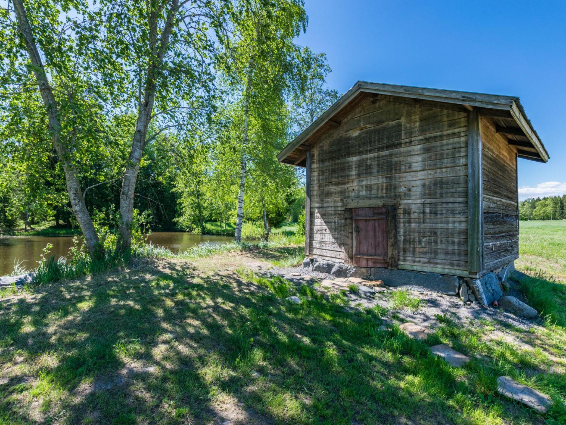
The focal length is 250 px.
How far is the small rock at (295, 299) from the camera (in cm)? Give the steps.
Opposite edges: (286, 298), (302, 301)
Physical size ≈ 34.9 cm
Apparent size = √((302 − 286)² + (301 − 298)²) = 16 px
Depth = focal length × physical size ÷ apparent size = 250 × 34.9 ÷ 16 = 545.3 cm
